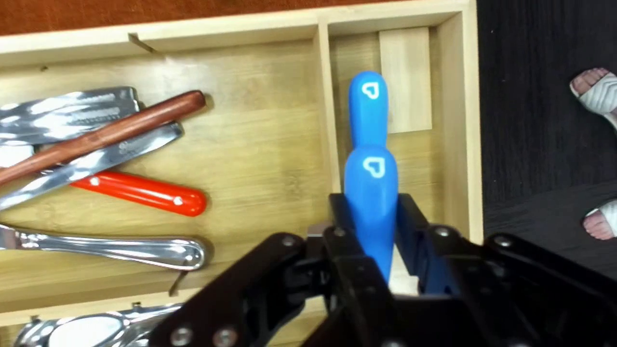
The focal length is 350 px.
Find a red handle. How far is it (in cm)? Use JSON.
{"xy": [145, 191], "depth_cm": 23.0}
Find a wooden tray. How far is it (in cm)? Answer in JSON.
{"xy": [473, 125], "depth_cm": 20.5}
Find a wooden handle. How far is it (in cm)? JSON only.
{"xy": [120, 129], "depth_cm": 21.5}
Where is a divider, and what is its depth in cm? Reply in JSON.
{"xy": [325, 111], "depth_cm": 20.5}
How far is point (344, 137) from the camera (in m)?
0.235
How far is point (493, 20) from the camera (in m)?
0.863
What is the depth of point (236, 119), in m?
0.237
